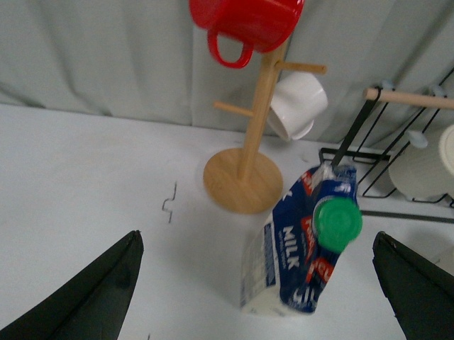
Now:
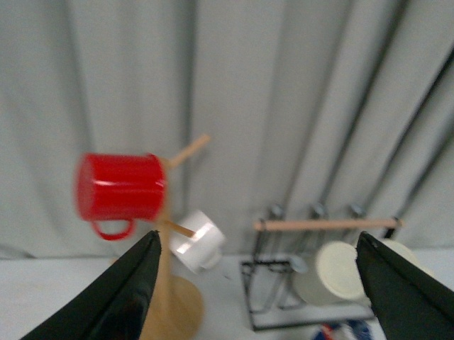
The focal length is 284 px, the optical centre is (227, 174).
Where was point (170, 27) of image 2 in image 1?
out of view
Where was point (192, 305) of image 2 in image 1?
[270, 178]
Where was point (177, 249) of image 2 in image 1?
[277, 108]
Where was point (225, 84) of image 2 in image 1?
out of view
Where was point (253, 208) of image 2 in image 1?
[356, 82]
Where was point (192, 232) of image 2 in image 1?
[321, 69]
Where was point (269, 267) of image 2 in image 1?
[352, 157]
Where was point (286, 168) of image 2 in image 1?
[417, 29]
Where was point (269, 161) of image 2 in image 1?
[401, 15]
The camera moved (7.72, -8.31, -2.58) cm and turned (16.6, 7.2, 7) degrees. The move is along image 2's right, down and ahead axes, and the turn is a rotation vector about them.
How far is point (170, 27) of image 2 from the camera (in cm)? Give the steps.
Same point in image 1: out of view, so can't triangulate
Estimated depth ≈ 28.4 cm
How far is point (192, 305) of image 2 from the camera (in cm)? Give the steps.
Same point in image 1: (270, 178)
Lens distortion: small
With the camera's turn undone = (270, 178) rotated by (-16.6, -7.2, -7) degrees = (240, 259)
Shift in x = 240 − 192 = 48 px
Pixels from centre = 240 − 227 = 13 px
Depth = (focal length × move right − pixels from centre × move ahead) ÷ shift = (284 × 7.72 − 13 × (-2.58)) ÷ 48 = (2192.48 − (-33.54)) ÷ 48 = 2226.02 ÷ 48 = 46.4 cm
